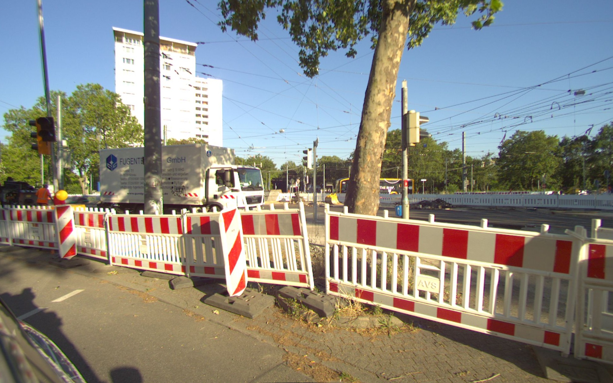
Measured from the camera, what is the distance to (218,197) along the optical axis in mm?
13133

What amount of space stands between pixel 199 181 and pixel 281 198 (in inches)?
1080

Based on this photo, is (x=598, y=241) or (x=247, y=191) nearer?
(x=598, y=241)

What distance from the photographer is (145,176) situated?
14.4 m

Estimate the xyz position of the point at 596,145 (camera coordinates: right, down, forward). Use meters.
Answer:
(65.10, -9.68, 70.32)

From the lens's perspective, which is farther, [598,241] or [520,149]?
[520,149]

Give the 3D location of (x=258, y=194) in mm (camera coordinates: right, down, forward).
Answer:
(-1931, 197, 14144)

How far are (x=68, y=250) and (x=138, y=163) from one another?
8861 millimetres

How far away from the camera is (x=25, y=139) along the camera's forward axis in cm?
4569

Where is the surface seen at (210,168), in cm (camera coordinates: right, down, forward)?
(-400, -94, 1391)

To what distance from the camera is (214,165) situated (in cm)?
1423

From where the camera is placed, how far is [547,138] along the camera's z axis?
61.1m

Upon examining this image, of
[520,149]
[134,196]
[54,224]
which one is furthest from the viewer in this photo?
[520,149]

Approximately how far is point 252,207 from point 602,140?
87.3 metres

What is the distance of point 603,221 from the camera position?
14740mm

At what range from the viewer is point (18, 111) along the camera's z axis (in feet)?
147

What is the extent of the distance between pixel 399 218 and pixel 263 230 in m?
9.16

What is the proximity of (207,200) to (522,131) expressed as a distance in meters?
73.2

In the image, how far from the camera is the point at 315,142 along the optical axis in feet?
44.7

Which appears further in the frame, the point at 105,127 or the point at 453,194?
the point at 453,194

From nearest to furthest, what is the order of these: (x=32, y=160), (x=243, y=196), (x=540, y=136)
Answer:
(x=243, y=196), (x=32, y=160), (x=540, y=136)

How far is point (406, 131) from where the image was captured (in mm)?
78282

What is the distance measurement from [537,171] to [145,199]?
2688 inches
